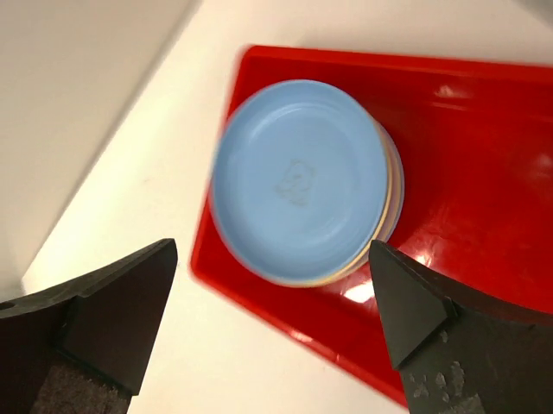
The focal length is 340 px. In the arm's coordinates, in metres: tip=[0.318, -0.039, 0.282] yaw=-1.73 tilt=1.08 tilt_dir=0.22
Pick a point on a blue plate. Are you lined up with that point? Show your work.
Blue plate: at (300, 185)
Where the gripper would land if it went straight down: (418, 242)
Offset right in the image ≈ -0.099 m
Offset up in the image ≈ 0.059 m
Image right, in the arm's axes = (cos(yaw), sin(yaw)) = (cos(-1.73), sin(-1.73)) = (-0.159, -0.987)
Image up, in the arm's axes = (-sin(yaw), cos(yaw)) = (0.987, -0.159)
Move = offset right × image right + offset up × image up = -0.099 × (-0.159, -0.987) + 0.059 × (0.987, -0.159) = (0.074, 0.088) m
New position = tip + move = (0.318, -0.039) + (0.074, 0.088) = (0.392, 0.049) m
Distance to move = √(0.074² + 0.088²) = 0.115 m
Lined up (within 0.02 m)? 0.115 ≥ 0.02, so no
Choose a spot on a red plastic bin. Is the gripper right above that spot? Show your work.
Red plastic bin: at (469, 124)
Where the gripper would land if it went straight down: (418, 242)
Offset right in the image ≈ 0.054 m
Offset up in the image ≈ 0.119 m
Image right, in the arm's axes = (cos(yaw), sin(yaw)) = (cos(-1.73), sin(-1.73)) = (-0.159, -0.987)
Image up, in the arm's axes = (-sin(yaw), cos(yaw)) = (0.987, -0.159)
Move = offset right × image right + offset up × image up = 0.054 × (-0.159, -0.987) + 0.119 × (0.987, -0.159) = (0.109, -0.072) m
New position = tip + move = (0.318, -0.039) + (0.109, -0.072) = (0.427, -0.111) m
Distance to move = √(0.109² + (-0.072)²) = 0.131 m
Lined up (within 0.02 m)? 0.131 ≥ 0.02, so no
